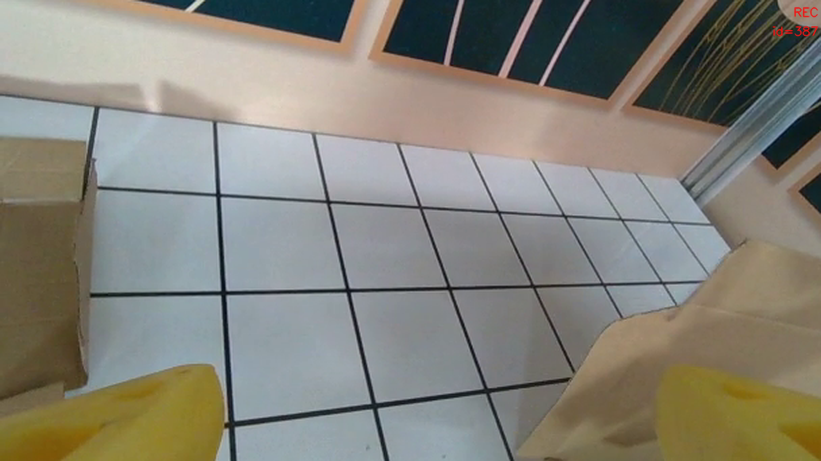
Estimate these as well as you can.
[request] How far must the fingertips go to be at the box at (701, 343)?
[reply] roughly 10 in
